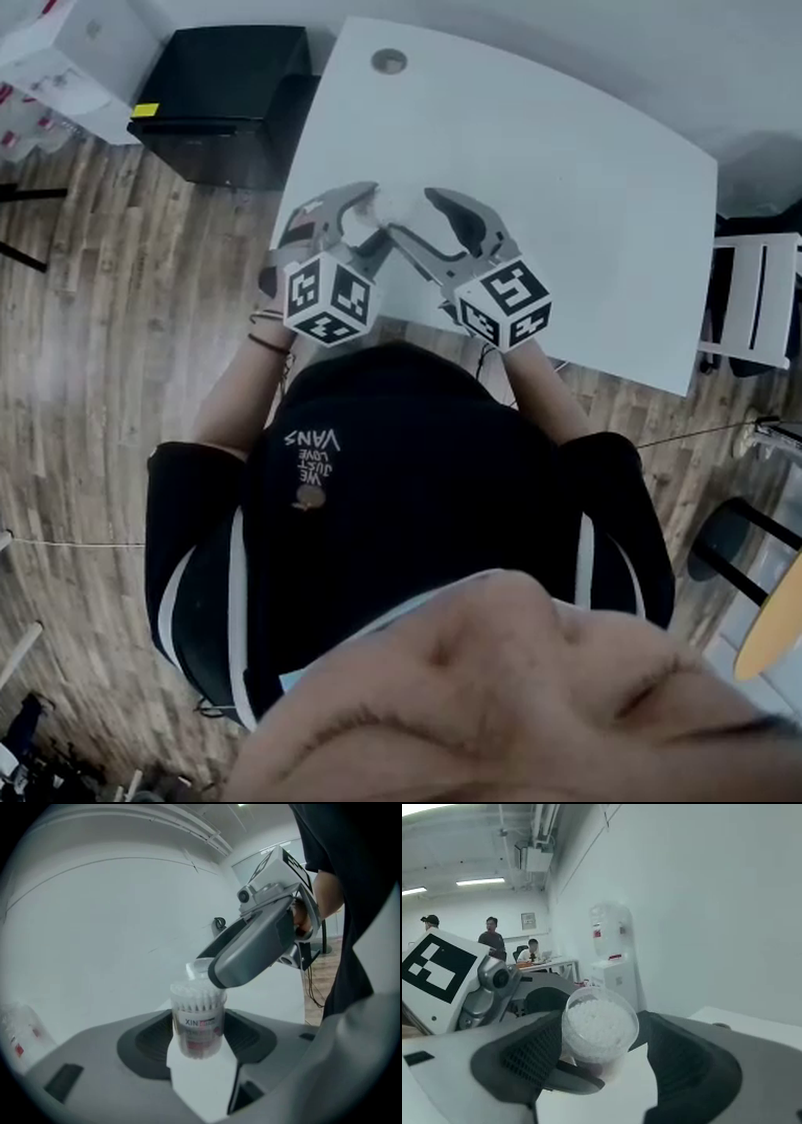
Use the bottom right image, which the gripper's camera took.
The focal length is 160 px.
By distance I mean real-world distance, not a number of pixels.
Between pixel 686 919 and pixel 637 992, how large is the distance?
0.714 metres

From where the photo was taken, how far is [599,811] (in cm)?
114.1

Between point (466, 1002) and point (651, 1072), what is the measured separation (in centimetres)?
34.4

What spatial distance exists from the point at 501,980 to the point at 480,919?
5.282 meters

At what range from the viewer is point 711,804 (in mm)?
393

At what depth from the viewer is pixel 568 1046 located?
121 mm

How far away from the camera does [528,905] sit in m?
4.470

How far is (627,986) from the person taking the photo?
47.73 inches

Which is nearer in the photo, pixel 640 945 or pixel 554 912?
pixel 640 945

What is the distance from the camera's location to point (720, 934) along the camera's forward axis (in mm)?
595

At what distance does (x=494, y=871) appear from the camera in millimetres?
3158

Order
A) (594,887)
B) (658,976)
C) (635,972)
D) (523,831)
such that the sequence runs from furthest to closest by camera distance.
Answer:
(523,831)
(594,887)
(635,972)
(658,976)

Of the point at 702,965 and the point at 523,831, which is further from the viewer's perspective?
the point at 523,831

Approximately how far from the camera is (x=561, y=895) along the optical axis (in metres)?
2.889

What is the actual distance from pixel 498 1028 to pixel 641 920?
42.71 inches

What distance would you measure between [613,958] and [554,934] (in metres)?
3.297

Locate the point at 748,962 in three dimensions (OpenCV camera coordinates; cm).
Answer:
(59.4, 1.7, 51.1)

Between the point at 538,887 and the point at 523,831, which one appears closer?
the point at 523,831

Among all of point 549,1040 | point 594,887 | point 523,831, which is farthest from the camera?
point 523,831

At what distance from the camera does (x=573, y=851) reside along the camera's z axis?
1.935m

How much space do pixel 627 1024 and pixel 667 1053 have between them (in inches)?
1.91

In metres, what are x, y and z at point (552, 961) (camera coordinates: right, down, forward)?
(-0.840, -0.032, 2.662)

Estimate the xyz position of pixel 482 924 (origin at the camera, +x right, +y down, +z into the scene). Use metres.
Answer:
(-3.542, -1.038, 3.955)
